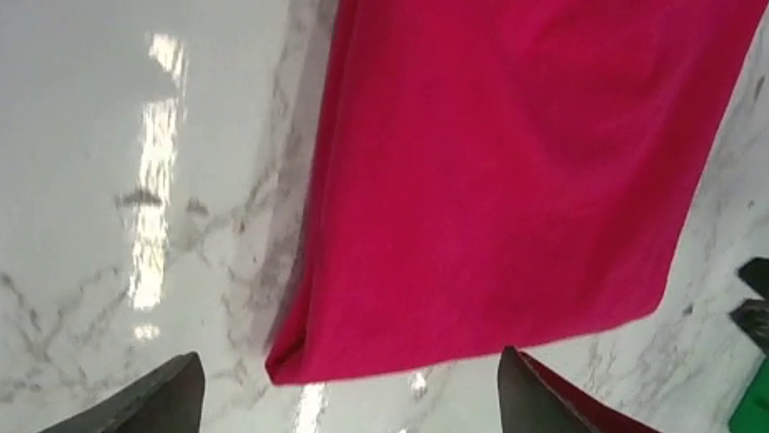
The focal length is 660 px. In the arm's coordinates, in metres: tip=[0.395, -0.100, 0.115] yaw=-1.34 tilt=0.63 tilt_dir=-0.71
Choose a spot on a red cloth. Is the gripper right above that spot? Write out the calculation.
Red cloth: at (541, 37)
Spot straight below the gripper: (197, 209)
Gap right in the image ≈ 0.141 m
Gap up in the image ≈ 0.046 m
Image right, in the arm's axes = (cos(yaw), sin(yaw)) = (cos(-1.34), sin(-1.34)) = (0.229, -0.973)
Image up, in the arm's axes = (-sin(yaw), cos(yaw)) = (0.973, 0.229)
Move = gap right * image right + gap up * image up = 0.141 * (0.229, -0.973) + 0.046 * (0.973, 0.229) = (0.077, -0.127) m
Goal = tip + move = (0.395, -0.100) + (0.077, -0.127) = (0.472, -0.227) m
Distance to move = sqrt(0.077^2 + (-0.127)^2) = 0.149 m
Lined up (within 0.02 m)? 0.149 >= 0.02, so no
